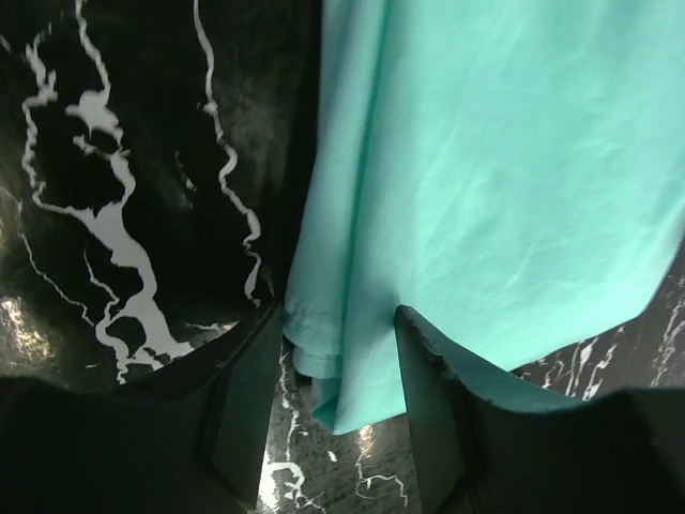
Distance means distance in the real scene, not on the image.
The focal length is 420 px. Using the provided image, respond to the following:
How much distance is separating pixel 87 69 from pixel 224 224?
54 millimetres

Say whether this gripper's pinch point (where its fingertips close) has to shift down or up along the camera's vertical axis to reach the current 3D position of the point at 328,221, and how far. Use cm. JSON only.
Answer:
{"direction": "up", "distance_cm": 3.3}

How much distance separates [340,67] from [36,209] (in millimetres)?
92

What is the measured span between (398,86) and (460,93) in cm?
3.0

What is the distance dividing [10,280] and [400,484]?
0.746ft

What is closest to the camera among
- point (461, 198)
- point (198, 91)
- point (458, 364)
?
point (458, 364)

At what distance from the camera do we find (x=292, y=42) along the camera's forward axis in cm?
12.2

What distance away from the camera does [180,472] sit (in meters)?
0.061

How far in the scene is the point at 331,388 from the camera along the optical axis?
6.67 inches

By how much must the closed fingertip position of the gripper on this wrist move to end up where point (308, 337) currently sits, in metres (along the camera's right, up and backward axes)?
(-0.011, -0.009, -0.004)

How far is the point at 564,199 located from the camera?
194 millimetres

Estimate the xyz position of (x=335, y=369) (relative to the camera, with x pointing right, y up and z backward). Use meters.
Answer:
(-0.003, -0.043, -0.163)

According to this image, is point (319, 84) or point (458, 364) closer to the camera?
point (458, 364)

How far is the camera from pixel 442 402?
0.084m

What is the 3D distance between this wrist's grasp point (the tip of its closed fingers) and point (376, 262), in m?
0.023

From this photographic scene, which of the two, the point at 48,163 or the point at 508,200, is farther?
the point at 508,200

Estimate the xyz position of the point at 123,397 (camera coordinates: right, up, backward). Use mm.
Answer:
(-35, -22, -65)

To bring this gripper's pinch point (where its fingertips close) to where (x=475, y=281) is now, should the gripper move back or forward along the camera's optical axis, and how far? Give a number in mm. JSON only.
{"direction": "forward", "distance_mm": 37}

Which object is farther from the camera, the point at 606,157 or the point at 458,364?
the point at 606,157

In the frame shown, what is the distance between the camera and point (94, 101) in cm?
10.3

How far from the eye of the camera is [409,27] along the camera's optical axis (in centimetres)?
12.8

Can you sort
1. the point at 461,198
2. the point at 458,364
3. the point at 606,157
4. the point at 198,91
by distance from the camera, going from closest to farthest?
the point at 458,364 < the point at 198,91 < the point at 461,198 < the point at 606,157

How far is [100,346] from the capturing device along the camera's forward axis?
127 millimetres

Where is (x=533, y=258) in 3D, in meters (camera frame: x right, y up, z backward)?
(0.090, 0.001, -0.198)

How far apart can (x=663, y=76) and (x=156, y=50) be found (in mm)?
217

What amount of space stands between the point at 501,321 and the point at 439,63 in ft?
0.405

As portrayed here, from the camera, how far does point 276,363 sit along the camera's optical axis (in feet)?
0.448
